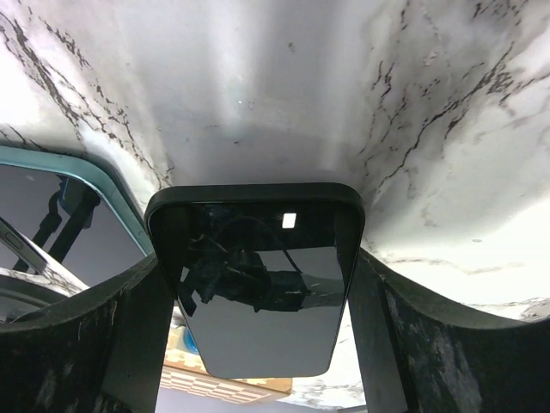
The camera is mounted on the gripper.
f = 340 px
**Question:** Please report the distance between the lens and the black phone.
**Answer:** about 5.2 inches

